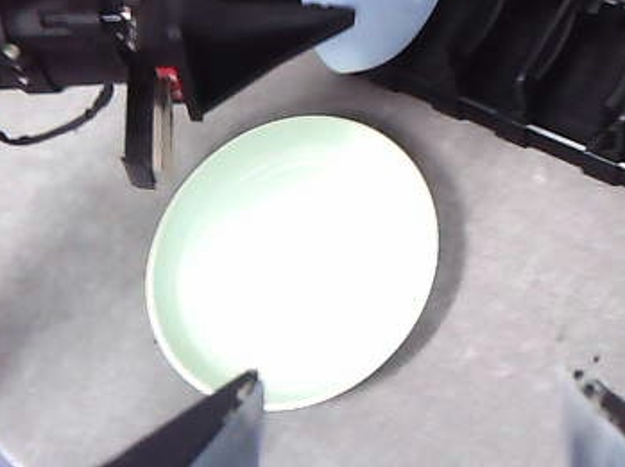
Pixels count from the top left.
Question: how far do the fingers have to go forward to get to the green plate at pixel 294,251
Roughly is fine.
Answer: around 39 cm

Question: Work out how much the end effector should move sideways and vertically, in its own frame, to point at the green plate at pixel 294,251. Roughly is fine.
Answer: left by 9 cm and down by 14 cm

